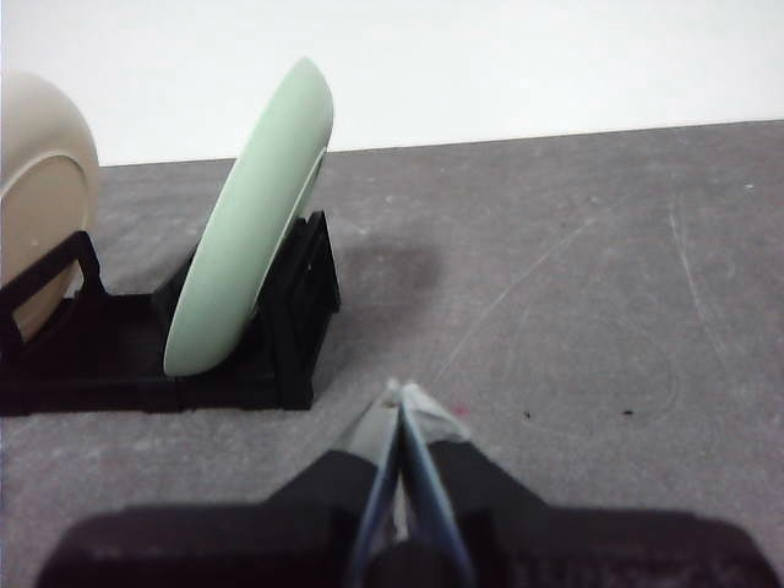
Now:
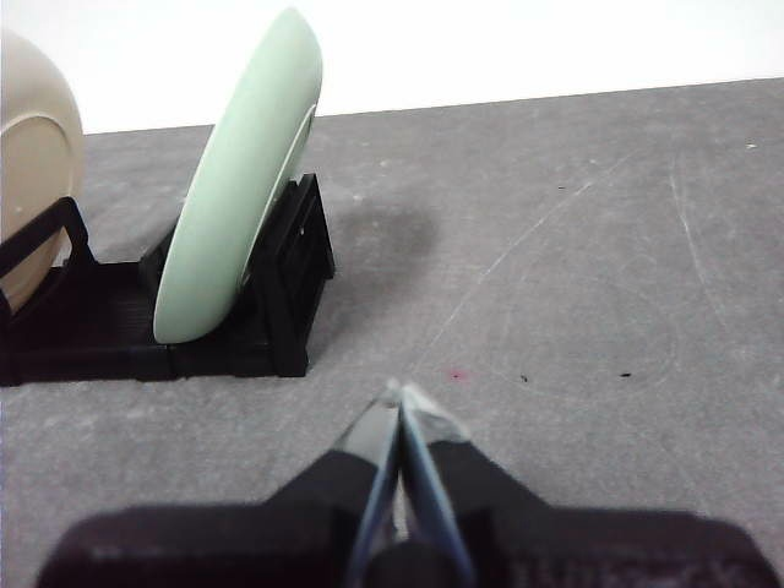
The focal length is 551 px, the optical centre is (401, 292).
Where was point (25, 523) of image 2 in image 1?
[31, 554]
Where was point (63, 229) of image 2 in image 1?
[76, 261]
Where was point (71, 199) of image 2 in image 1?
[85, 232]
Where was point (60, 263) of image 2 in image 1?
[72, 295]
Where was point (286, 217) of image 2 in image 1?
[294, 253]
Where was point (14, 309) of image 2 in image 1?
[25, 339]
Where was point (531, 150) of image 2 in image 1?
[533, 187]
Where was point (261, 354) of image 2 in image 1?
[267, 387]
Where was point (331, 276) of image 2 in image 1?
[337, 309]
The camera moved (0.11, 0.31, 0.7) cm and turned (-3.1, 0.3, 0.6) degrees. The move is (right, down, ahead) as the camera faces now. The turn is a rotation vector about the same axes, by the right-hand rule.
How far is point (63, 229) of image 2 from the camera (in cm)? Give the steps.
Same point in image 1: (76, 261)
Lens distortion: small
With the camera's turn undone = (76, 261) rotated by (3.1, -0.3, -0.6) degrees = (70, 234)
Parallax in x = 70 - 63 = 7 px, too small to triangulate
Estimated depth ≈ 39.9 cm
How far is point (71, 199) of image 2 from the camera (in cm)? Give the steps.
Same point in image 1: (85, 232)
Lens distortion: small
With the camera's turn undone = (85, 232) rotated by (3.1, -0.3, -0.6) degrees = (78, 205)
Parallax in x = 78 - 71 = 7 px, too small to triangulate
Estimated depth ≈ 39.4 cm
